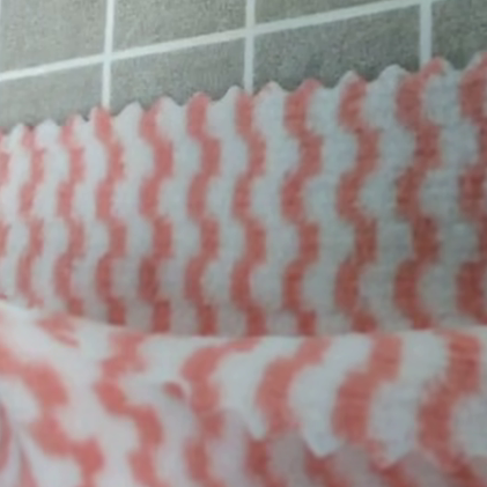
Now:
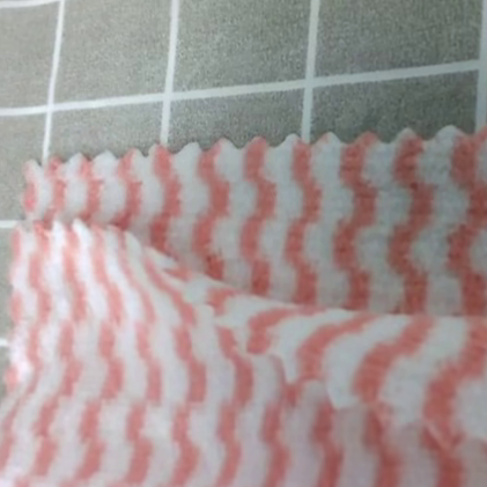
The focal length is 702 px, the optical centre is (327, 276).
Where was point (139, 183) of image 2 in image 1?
[82, 149]
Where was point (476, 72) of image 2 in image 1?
[417, 6]
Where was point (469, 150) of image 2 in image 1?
[413, 89]
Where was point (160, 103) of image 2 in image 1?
[100, 65]
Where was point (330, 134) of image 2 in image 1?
[272, 83]
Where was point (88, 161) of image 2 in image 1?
[30, 130]
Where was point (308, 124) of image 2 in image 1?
[250, 75]
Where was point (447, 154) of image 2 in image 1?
[391, 95]
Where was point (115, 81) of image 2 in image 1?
[54, 46]
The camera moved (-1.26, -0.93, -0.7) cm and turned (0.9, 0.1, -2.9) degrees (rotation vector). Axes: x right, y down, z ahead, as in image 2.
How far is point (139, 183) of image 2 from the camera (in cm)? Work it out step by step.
Match in image 1: (82, 149)
Lens distortion: small
Corrected for the turn = (82, 149) rotated by (-0.9, -0.1, 2.9) degrees = (88, 148)
Parallax in x = 88 - 139 = -51 px
Pixels from centre = 88 - 327 = -239 px
Depth = (focal length * move right - pixels from centre * move ahead) / parallax = (702 * (-1.26) - (-239) * (-0.7)) / (-51) = (-884.52 - 167.3) / (-51) = -1051.82 / (-51) = 20.6 cm
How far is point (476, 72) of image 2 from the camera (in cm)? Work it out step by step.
Match in image 1: (417, 6)
Lens distortion: small
Corrected for the turn = (417, 6) rotated by (-0.9, -0.1, 2.9) degrees = (428, 23)
Parallax in y = 23 - 72 = -49 px
Pixels from centre = 23 - 276 = -253 px
Depth = (focal length * move down - pixels from centre * move ahead) / parallax = (702 * (-0.93) - (-253) * (-0.7)) / (-49) = (-652.86 - 177.1) / (-49) = -829.96 / (-49) = 16.9 cm
